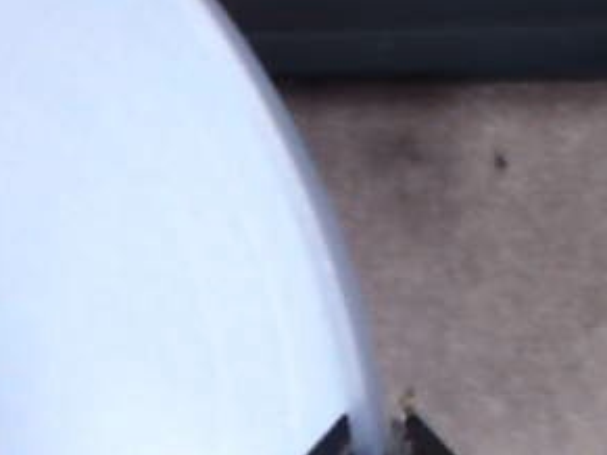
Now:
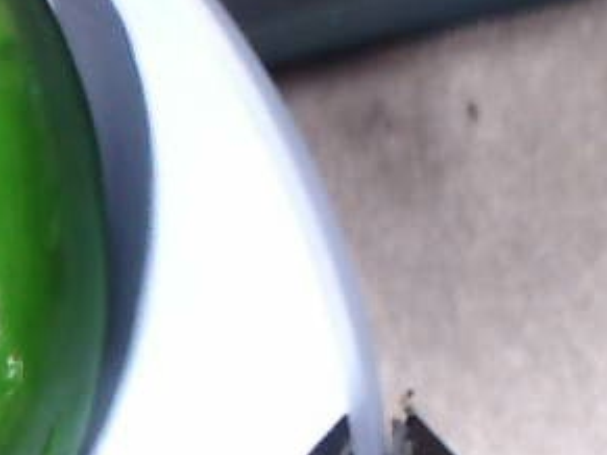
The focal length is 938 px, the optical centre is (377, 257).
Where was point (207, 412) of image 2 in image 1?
[225, 411]
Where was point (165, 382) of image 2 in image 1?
[185, 373]
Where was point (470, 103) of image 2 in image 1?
[499, 154]
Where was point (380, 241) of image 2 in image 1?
[382, 268]
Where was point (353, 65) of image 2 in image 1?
[390, 93]
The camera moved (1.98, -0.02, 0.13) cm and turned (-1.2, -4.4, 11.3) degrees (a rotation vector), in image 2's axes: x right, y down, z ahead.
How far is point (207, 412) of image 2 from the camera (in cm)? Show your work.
Match in image 1: (225, 411)
Lens distortion: small
Without the rotation = (225, 411) rotated by (1.2, 4.4, -11.3) degrees = (329, 409)
Shift in x = 329 − 207 = 122 px
Pixels from centre = 329 − 377 = -48 px
Depth = (focal length × move right − pixels from centre × move ahead) ÷ shift = (938 × 1.98 − (-48) × 0.13) ÷ 122 = (1857.24 − (-6.24)) ÷ 122 = 1863.48 ÷ 122 = 15.3 cm
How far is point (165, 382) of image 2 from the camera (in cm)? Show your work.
Match in image 1: (185, 373)
Lens distortion: small
Without the rotation = (185, 373) rotated by (1.2, 4.4, -11.3) degrees = (283, 380)
Shift in x = 283 − 165 = 118 px
Pixels from centre = 283 − 377 = -94 px
Depth = (focal length × move right − pixels from centre × move ahead) ÷ shift = (938 × 1.98 − (-94) × 0.13) ÷ 118 = (1857.24 − (-12.22)) ÷ 118 = 1869.46 ÷ 118 = 15.8 cm
